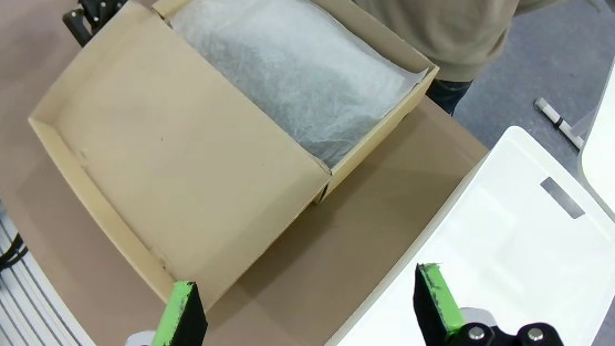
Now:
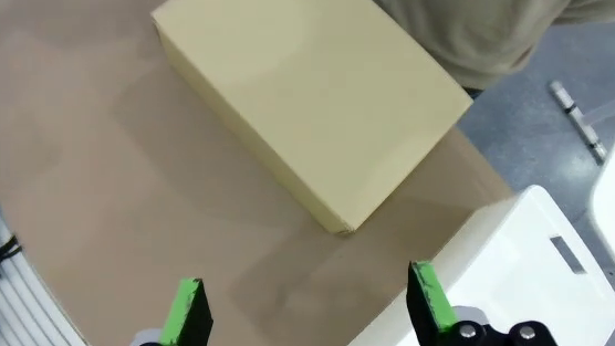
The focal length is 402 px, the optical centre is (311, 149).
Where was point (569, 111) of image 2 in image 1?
[557, 125]
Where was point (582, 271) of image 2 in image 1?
[580, 213]
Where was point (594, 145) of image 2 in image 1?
hidden
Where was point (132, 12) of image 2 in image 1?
hidden
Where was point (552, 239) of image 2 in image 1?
[542, 183]
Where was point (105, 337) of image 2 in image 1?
[101, 323]
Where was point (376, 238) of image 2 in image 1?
[368, 207]
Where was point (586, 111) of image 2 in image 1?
[574, 123]
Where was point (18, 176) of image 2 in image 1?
[21, 171]
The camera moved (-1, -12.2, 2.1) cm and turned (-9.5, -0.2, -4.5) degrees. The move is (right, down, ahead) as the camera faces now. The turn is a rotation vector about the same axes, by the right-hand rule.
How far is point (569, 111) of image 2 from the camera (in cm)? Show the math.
In image 1: (557, 125)
Lens distortion: too large to triangulate
Depth ≈ 165.6 cm
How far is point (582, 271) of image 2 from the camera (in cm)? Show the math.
In image 1: (580, 213)
Lens distortion: too large to triangulate
Depth ≈ 42.6 cm
